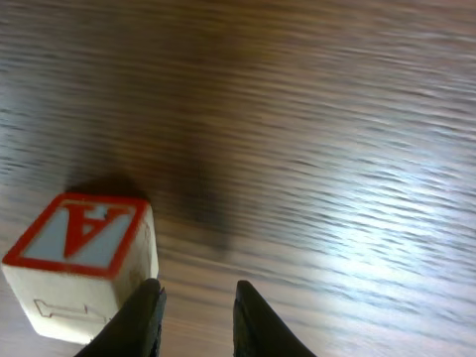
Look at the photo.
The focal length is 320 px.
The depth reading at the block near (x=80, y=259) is 0.076 m.
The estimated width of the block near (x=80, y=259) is 0.043 m.
